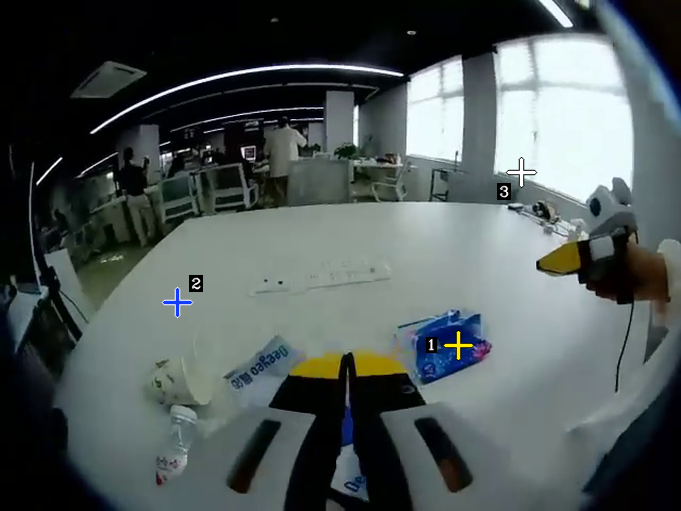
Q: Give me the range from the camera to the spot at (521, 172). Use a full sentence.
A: Relative to the camera, the spot at (521, 172) sits at a depth of 1.79 metres.
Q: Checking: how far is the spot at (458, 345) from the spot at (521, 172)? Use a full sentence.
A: The estimated distance from the spot at (521, 172) to the spot at (458, 345) is 2.51 metres.
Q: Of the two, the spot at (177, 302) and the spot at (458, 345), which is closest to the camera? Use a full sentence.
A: Comparing how far the spot at (177, 302) and the spot at (458, 345) are from the camera, the nearer is the spot at (458, 345).
